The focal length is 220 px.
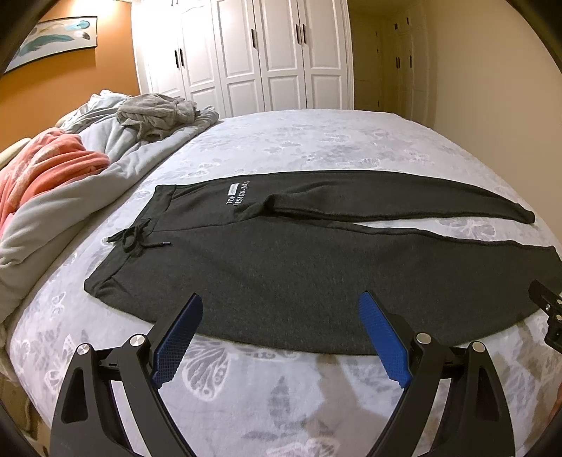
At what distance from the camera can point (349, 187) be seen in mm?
345

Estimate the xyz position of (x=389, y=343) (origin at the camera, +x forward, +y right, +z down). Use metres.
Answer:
(0.073, 0.044, 0.044)

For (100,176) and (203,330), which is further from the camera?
(100,176)

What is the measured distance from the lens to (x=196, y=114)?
3.552 ft

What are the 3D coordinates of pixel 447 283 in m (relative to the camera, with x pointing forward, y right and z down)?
(0.200, 0.195, 0.056)

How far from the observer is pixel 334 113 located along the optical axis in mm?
1113

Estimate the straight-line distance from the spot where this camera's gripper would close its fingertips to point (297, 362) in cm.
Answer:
8.3

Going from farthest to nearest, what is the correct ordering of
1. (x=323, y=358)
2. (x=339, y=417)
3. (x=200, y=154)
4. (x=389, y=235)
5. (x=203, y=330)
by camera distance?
1. (x=200, y=154)
2. (x=389, y=235)
3. (x=203, y=330)
4. (x=323, y=358)
5. (x=339, y=417)

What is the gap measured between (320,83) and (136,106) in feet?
5.10

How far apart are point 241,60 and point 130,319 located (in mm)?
2185

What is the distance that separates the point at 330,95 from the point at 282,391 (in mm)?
2150

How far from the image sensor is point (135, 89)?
148.8 cm

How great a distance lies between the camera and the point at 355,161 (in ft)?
1.61

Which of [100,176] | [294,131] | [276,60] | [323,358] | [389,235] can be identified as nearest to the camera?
[323,358]

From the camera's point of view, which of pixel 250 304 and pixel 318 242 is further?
pixel 318 242

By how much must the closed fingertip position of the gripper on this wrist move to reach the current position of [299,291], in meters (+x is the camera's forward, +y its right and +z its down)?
(0.092, 0.018, 0.023)

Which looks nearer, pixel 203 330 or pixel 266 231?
pixel 203 330

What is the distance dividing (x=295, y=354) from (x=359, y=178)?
31.2 centimetres

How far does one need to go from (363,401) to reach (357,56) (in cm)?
414.9

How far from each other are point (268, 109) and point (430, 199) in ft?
6.38

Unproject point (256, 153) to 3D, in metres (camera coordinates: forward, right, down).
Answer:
(0.602, -0.077, -0.239)

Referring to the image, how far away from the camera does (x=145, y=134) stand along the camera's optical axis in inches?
34.45

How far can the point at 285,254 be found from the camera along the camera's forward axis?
267 mm

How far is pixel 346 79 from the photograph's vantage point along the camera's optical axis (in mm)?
1557

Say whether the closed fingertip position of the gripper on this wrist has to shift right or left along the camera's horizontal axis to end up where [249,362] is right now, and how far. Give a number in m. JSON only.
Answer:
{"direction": "left", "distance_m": 0.029}

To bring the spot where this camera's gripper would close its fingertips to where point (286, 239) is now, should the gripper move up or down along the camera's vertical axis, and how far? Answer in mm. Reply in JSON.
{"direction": "up", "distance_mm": 30}

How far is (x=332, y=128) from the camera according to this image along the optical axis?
2.547ft
